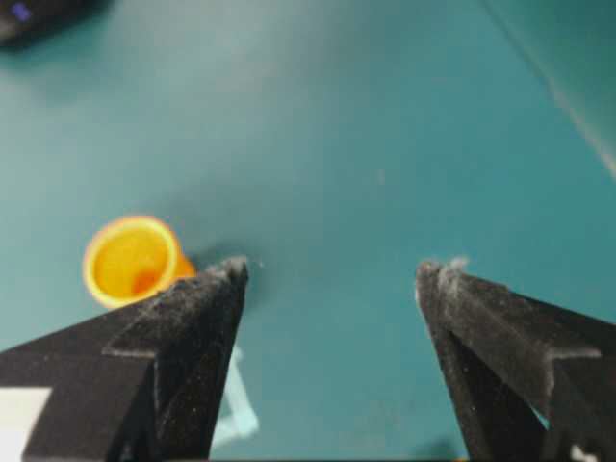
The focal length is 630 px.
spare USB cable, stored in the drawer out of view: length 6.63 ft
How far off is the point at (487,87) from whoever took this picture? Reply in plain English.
The estimated depth of the point at (487,87) from the camera is 44.2 centimetres.
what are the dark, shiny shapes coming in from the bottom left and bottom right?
They look like the two fingers of the gripper.
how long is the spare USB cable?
6.63 ft
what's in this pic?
Two dark gripper fingers reach over a blurry teal surface with a small round yellow-orange object on it and a few other items at the edges.
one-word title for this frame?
Gripper
